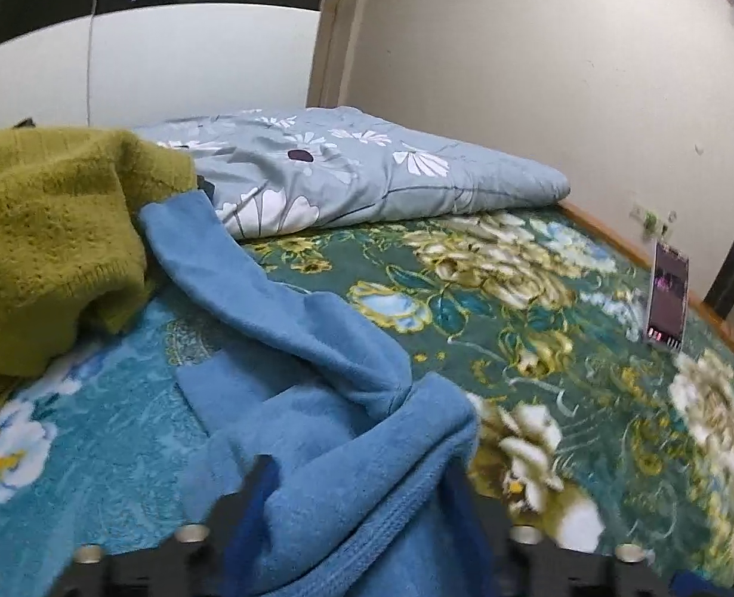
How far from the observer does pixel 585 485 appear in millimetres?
212

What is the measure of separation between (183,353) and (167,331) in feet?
0.11

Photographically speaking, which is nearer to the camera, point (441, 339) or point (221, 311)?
point (221, 311)

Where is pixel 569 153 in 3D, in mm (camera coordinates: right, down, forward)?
(1112, -858, 1712)

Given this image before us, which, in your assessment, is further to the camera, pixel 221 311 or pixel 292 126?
pixel 292 126

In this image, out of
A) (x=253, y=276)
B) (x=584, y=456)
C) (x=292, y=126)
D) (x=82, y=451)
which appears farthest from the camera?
(x=292, y=126)

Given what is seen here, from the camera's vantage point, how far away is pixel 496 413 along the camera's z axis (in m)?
0.26

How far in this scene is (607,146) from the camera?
152.1 cm

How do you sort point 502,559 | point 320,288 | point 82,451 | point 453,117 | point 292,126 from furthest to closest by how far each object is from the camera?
1. point 453,117
2. point 292,126
3. point 320,288
4. point 82,451
5. point 502,559

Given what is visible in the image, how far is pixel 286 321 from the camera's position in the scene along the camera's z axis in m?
0.25

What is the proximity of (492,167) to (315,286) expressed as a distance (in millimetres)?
513

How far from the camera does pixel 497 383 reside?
28.7 cm

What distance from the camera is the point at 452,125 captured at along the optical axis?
7.468 feet

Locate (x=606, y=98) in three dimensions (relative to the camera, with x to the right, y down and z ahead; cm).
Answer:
(124.6, -112.8, 142.5)

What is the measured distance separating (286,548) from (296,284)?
0.29 meters

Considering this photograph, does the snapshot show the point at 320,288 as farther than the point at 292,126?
No

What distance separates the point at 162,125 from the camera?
90.8 cm

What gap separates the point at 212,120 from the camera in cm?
93.2

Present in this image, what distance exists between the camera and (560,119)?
169.0 cm

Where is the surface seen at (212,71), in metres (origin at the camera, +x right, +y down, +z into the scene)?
(-0.640, -1.029, 1.279)

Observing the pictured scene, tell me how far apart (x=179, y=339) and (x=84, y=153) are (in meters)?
0.20

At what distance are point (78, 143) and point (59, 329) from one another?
179mm

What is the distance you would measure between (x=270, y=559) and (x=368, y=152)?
0.59 metres
